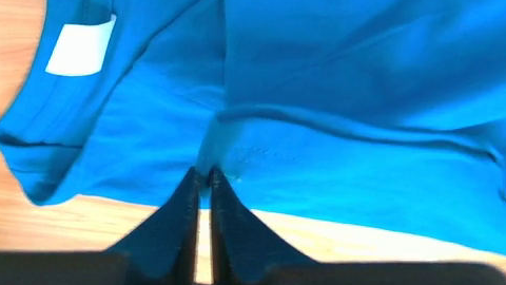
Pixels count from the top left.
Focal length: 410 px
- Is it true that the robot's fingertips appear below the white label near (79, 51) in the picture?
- Yes.
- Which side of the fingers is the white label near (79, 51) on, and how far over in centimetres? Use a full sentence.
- Lining my fingers up with the white label near (79, 51) takes a sideways move of 4.5cm left.
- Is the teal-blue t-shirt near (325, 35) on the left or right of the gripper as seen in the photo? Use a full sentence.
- Aligning the TCP with the teal-blue t-shirt near (325, 35) requires a shift to the right.
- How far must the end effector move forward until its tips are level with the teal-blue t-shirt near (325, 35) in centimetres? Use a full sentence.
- Along where the gripper points, the separation between its tips and the teal-blue t-shirt near (325, 35) is 4.8cm.
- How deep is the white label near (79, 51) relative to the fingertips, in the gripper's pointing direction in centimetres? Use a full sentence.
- Looking down the gripper's axis, the fingertips are behind the white label near (79, 51) by 3.5cm.
